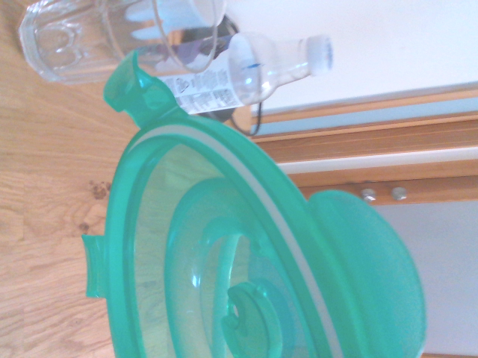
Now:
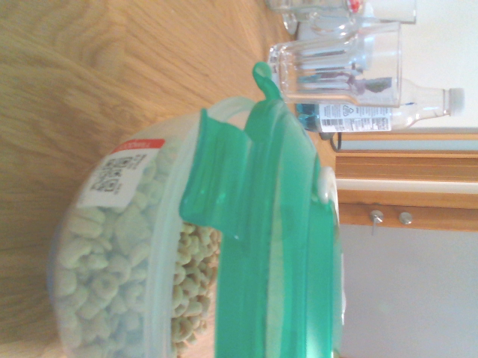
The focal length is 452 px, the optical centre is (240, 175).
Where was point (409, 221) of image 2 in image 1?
[403, 197]
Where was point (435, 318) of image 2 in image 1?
[440, 299]
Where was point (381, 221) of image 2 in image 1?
[373, 199]
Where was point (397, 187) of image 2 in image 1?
[386, 161]
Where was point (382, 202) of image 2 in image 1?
[373, 179]
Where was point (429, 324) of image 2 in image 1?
[435, 306]
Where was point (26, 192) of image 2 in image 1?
out of view
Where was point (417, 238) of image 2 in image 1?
[414, 214]
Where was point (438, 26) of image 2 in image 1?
out of view
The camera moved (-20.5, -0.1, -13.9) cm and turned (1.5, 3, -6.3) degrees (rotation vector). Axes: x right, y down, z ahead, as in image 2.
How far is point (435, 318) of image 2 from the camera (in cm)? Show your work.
In image 1: (440, 299)
Lens distortion: small
Corrected for the turn = (440, 299) rotated by (-1.5, -3, 6.3) degrees = (399, 329)
Shift in x = 399 - 435 = -36 px
Pixels from centre = 399 - 240 = 159 px
Depth = (focal length * move right - pixels from centre * move ahead) / shift = (452 * (-20.5) - 159 * (-13.9)) / (-36) = (-9266 - (-2210.1)) / (-36) = -7055.9 / (-36) = 196.0 cm
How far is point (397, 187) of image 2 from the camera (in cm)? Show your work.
In image 1: (386, 161)
Lens distortion: small
Corrected for the turn = (386, 161) rotated by (-1.5, -3, 6.3) degrees = (360, 188)
Shift in x = 360 - 397 = -37 px
Pixels from centre = 360 - 240 = 120 px
Depth = (focal length * move right - pixels from centre * move ahead) / shift = (452 * (-20.5) - 120 * (-13.9)) / (-37) = (-9266 - (-1668)) / (-37) = -7598 / (-37) = 205.4 cm
